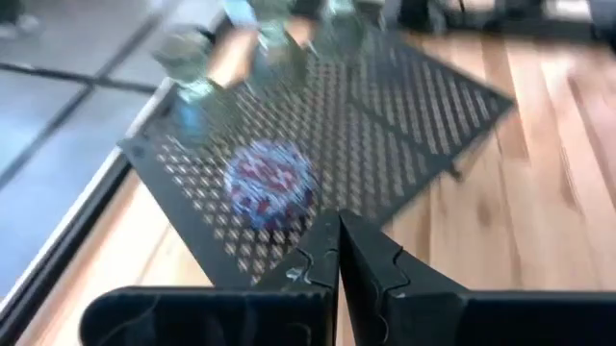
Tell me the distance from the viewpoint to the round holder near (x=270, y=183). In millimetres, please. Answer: 208 millimetres
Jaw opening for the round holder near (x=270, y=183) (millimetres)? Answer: 58 millimetres
